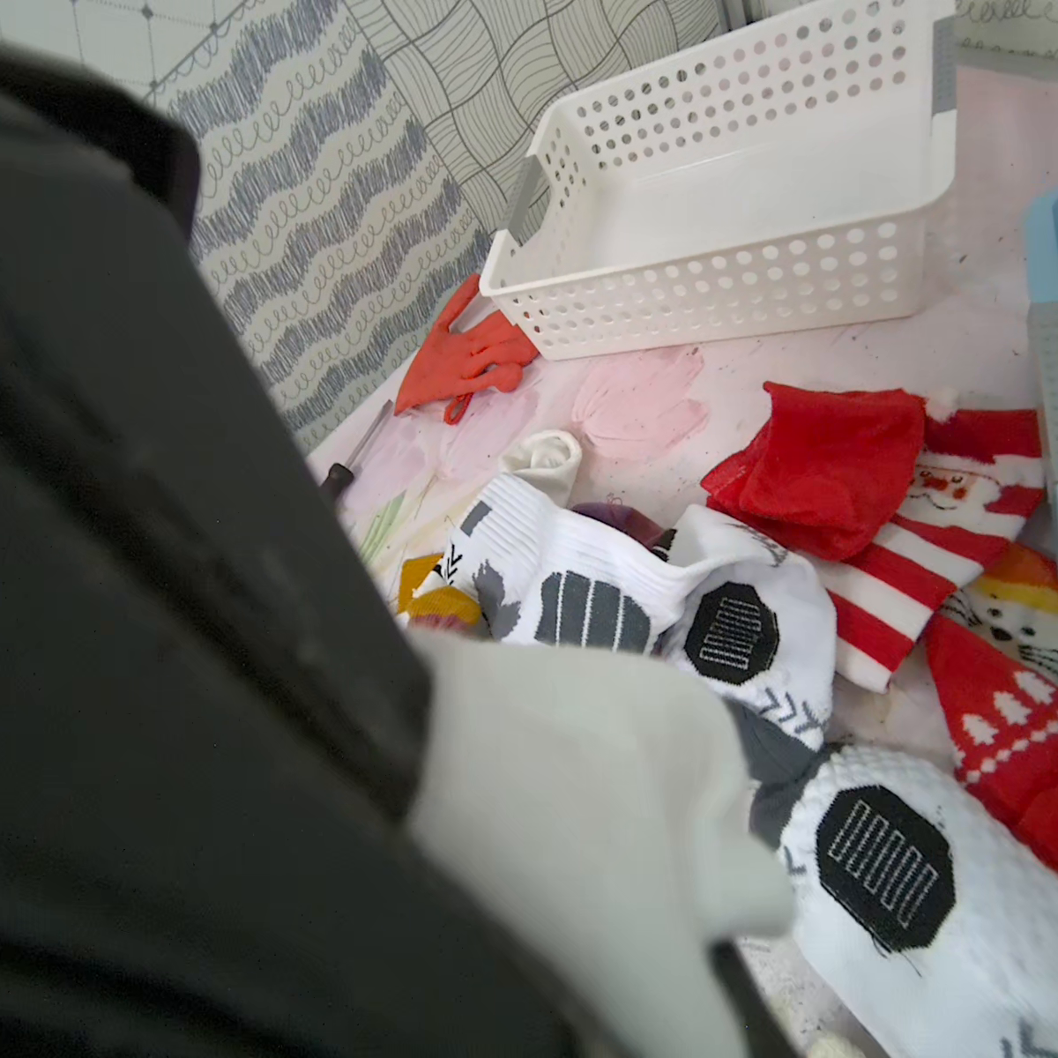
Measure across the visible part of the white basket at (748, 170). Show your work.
Physical size: about 29.9 cm
Edges: (517, 201), (954, 147)
Size in pixels = sqrt((954 - 517)^2 + (201 - 147)^2) = 440 px
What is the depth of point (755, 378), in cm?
39.2
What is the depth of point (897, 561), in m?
0.27
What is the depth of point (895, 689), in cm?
27.8
